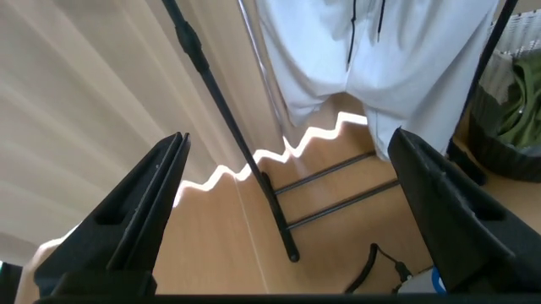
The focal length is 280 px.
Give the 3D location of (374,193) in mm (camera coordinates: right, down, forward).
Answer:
(410, 165, 1065)

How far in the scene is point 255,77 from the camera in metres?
0.858

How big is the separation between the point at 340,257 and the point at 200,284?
0.531 meters

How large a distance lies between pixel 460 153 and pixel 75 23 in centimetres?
128.6

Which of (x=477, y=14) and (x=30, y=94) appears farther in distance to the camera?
(x=30, y=94)

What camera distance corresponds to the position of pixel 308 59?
575 mm

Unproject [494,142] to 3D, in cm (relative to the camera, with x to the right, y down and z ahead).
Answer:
(77.1, -3.0, 93.0)

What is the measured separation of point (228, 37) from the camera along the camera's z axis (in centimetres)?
73.0

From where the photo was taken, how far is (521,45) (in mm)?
790

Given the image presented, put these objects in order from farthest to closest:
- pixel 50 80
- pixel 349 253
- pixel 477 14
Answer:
pixel 349 253 → pixel 50 80 → pixel 477 14

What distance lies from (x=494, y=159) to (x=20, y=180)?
1619mm

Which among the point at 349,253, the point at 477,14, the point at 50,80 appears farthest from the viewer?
the point at 349,253

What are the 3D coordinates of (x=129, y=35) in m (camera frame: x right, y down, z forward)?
(-0.319, -0.269, 0.632)

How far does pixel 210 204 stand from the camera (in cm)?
120.7

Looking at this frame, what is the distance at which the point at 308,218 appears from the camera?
1067mm

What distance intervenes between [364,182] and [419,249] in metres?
0.301

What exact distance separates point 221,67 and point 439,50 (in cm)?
55.6

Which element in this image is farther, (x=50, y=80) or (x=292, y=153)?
(x=292, y=153)

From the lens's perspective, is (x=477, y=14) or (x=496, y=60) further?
(x=496, y=60)

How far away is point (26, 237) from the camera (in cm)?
113.4

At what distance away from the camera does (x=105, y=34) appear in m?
0.626

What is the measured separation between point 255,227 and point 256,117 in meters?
0.443

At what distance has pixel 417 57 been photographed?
453mm
